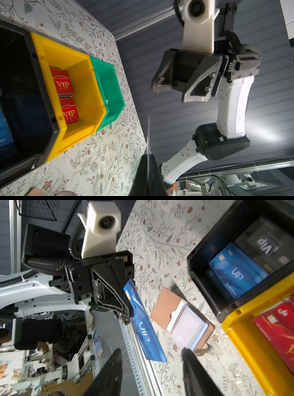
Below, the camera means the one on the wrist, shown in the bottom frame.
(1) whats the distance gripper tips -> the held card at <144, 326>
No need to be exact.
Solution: Around 6 centimeters.
